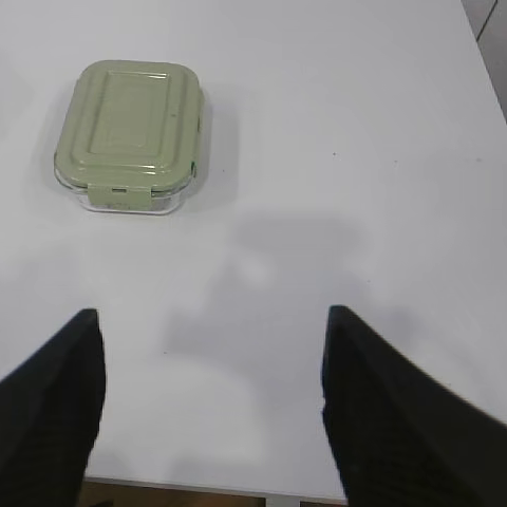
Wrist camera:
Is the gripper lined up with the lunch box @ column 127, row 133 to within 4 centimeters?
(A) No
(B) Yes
(A) No
